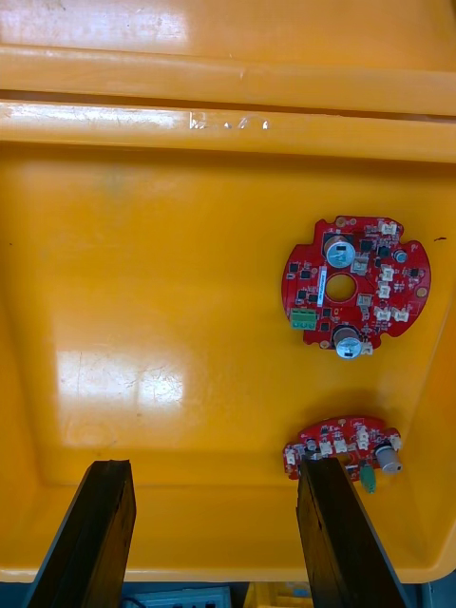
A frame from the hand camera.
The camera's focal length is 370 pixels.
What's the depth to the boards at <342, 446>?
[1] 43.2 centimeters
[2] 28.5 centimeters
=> 2
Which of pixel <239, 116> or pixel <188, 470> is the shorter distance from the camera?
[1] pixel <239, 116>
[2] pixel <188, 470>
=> 1
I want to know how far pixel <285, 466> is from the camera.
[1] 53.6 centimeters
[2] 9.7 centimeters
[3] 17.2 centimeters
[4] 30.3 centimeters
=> 4
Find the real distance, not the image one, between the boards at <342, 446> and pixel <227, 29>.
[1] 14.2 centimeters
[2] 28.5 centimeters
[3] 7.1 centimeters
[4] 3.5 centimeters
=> 2
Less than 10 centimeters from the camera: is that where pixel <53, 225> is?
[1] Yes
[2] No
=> 2
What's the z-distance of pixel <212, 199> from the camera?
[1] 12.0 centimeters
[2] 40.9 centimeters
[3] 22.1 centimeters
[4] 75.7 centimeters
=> 3
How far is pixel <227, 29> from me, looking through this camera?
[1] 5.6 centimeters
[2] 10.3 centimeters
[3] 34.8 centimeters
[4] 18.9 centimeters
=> 4
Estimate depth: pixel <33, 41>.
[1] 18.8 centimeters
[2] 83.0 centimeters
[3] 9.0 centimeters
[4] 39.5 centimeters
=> 1
